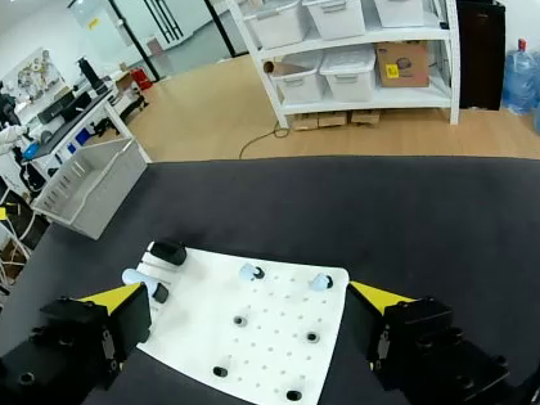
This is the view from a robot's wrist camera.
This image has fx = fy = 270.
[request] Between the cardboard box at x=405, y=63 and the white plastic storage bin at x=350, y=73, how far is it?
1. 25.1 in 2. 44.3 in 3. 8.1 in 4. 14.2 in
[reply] 4
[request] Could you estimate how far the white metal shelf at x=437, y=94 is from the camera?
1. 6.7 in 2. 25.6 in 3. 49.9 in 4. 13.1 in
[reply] 3
